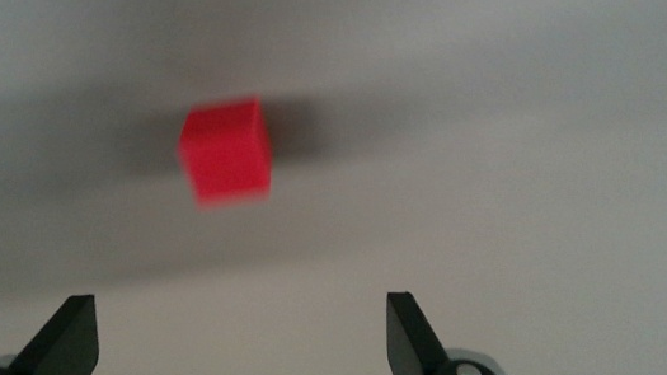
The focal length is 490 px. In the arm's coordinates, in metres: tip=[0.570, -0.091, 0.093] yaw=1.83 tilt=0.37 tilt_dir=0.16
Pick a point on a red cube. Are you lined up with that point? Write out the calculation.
Red cube: at (225, 150)
Where the gripper would land: (255, 180)
Offset right in the picture ~ -0.013 m
Offset up in the picture ~ 0.017 m
Picture right, in the arm's axes = (cos(yaw), sin(yaw)) = (cos(1.83), sin(1.83)) = (-0.256, 0.967)
Picture up, in the arm's axes = (-sin(yaw), cos(yaw)) = (-0.967, -0.256)
Move = offset right * picture right + offset up * picture up = -0.013 * (-0.256, 0.967) + 0.017 * (-0.967, -0.256) = (-0.013, -0.017) m
Goal = tip + move = (0.570, -0.091) + (-0.013, -0.017) = (0.557, -0.108) m
Distance to move = sqrt((-0.013)**2 + (-0.017)**2) = 0.021 m
Lined up (within 0.02 m)? 0.021 >= 0.02, so no
